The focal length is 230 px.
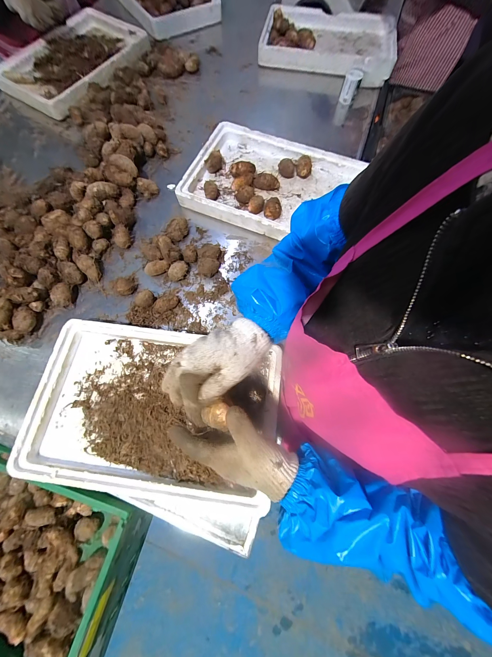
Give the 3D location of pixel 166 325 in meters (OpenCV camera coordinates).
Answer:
(-0.186, -0.008, 0.535)

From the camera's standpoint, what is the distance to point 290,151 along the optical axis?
0.66 m

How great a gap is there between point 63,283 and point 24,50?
31.48 inches

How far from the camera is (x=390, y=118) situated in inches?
28.27

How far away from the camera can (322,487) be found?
257 millimetres

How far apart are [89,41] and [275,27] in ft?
2.03

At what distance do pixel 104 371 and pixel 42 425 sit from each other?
137 mm

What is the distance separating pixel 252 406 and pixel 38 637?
64.6 centimetres

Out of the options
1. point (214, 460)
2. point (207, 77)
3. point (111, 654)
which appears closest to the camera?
point (214, 460)

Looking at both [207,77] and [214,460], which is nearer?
[214,460]

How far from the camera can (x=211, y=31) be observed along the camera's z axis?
0.84 meters

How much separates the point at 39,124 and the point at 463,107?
104.0 centimetres

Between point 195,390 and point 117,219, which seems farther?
point 117,219

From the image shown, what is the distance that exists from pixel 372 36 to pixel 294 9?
1.037 feet

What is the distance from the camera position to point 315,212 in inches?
13.03

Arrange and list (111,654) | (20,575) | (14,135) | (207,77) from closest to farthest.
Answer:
1. (20,575)
2. (14,135)
3. (207,77)
4. (111,654)

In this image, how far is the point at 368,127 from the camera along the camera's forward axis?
72.5cm

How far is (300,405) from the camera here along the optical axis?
1.074ft

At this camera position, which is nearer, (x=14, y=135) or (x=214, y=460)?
(x=214, y=460)

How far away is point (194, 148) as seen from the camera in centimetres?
70.0

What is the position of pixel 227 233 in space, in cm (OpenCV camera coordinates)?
(-4.8, -25.5, 61.6)

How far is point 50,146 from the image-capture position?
2.248 feet

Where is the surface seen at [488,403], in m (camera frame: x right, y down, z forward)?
(0.152, 0.047, 0.144)
